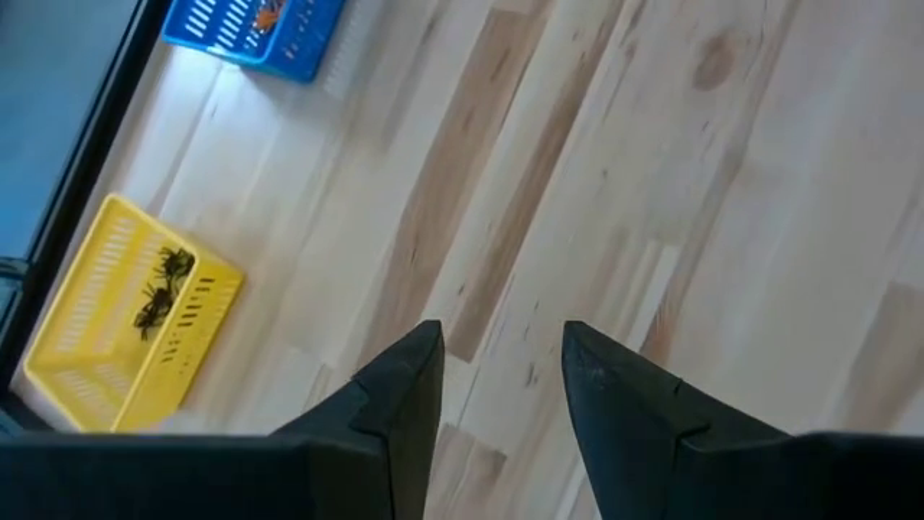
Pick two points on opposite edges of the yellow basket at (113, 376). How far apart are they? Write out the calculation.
Real span ≈ 11.7 cm
Edges: (59, 292), (198, 364)
Apparent span = √((198 − 59)² + (364 − 292)²) = 157 px
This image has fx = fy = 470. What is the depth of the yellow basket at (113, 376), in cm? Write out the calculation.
Depth = focal length × real span / apparent span = 470 × 11.7 / 157 = 35.0 cm
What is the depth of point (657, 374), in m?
0.077
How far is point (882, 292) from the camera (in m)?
0.232
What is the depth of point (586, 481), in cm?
26.4
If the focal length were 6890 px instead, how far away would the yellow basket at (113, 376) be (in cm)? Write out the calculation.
Depth = focal length × real span / apparent span = 6890 × 11.7 / 157 = 513.5 cm
